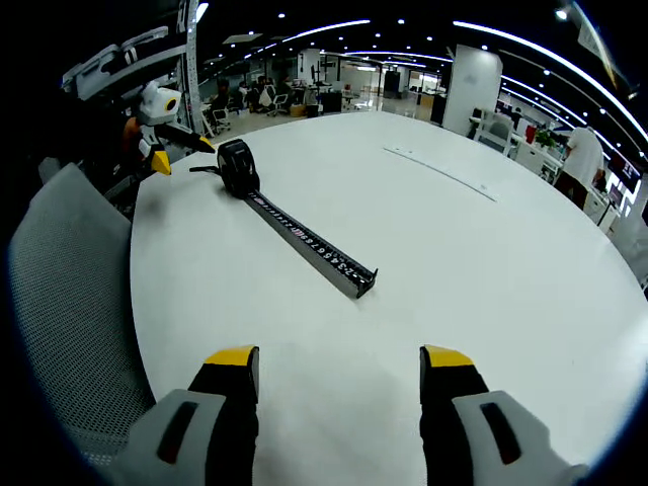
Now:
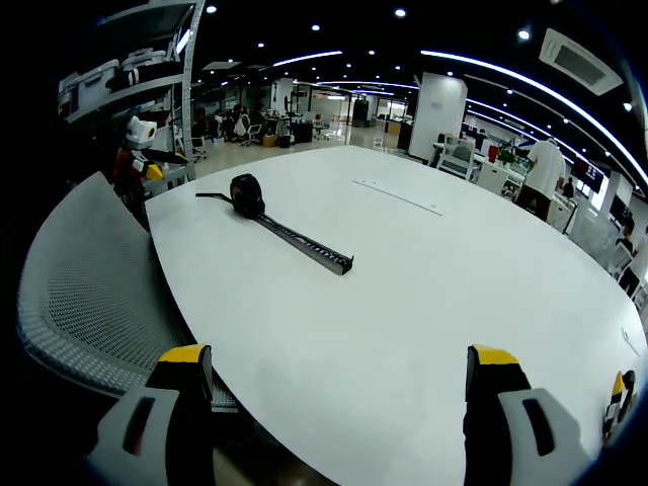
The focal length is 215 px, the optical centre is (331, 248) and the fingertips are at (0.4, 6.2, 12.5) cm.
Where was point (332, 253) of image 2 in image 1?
[344, 260]
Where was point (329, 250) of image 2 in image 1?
[340, 254]
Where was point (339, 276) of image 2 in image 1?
[353, 300]
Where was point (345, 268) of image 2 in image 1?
[363, 288]
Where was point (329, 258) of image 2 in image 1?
[338, 269]
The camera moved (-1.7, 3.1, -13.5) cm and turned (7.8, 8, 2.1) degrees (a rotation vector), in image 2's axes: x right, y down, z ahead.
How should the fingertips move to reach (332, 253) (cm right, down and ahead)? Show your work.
In image 1: (344, 260)
Lens distortion: small
Corrected for the turn = (344, 260) rotated by (-7.8, -8, -2.1) degrees = (315, 290)
Parallax in y = 290 - 253 = 37 px
Pixels from centre = 290 - 248 = 42 px
Depth = (focal length * move down - pixels from centre * move ahead) / parallax = (215 * 3.1 - 42 * (-13.5)) / 37 = (666.5 - (-567)) / 37 = 1233.5 / 37 = 33.3 cm
Right of the camera = (x - centre x) * depth / focal length = (332 - 331) * 33.3 / 215 = 0.2 cm
Down from the camera = (y - centre y) * depth / focal length = (253 - 248) * 33.3 / 215 = 0.8 cm
Offset = (right, down, depth) - fingertips = (0.2, 0.8, 33.3) - (0.4, 6.2, 12.5) = (-0.2, -5.4, 20.8) cm
Would closing now pinch that exact spot? no
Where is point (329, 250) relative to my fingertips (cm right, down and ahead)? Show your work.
In image 1: (340, 254)
Lens distortion: small
Corrected for the turn = (340, 254) rotated by (-7.8, -8, -2.1) degrees = (311, 284)
Parallax in y = 284 - 250 = 34 px
Pixels from centre = 284 - 248 = 36 px
Depth = (focal length * move down - pixels from centre * move ahead) / parallax = (215 * 3.1 - 36 * (-13.5)) / 34 = (666.5 - (-486)) / 34 = 1152.5 / 34 = 33.9 cm
Right of the camera = (x - centre x) * depth / focal length = (329 - 331) * 33.9 / 215 = -0.3 cm
Down from the camera = (y - centre y) * depth / focal length = (250 - 248) * 33.9 / 215 = 0.3 cm
Offset = (right, down, depth) - fingertips = (-0.3, 0.3, 33.9) - (0.4, 6.2, 12.5) = (-0.7, -5.9, 21.4) cm
Would closing now pinch that exact spot? no
